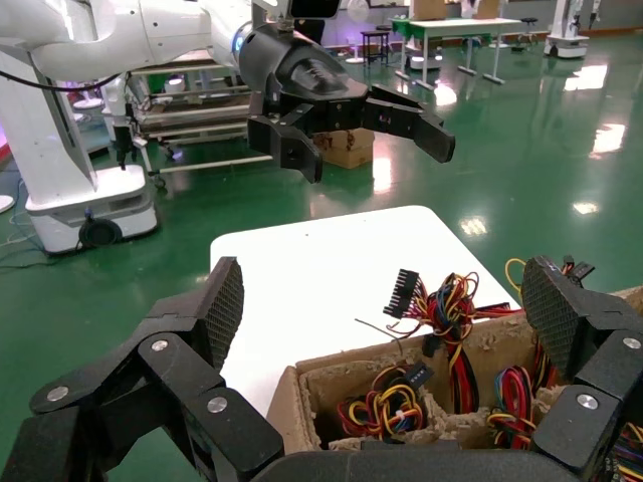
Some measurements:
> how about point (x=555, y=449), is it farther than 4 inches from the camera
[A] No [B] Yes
A
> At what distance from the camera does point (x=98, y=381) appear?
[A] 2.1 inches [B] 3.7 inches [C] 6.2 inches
B
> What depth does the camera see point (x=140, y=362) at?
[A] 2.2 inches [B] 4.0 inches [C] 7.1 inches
B
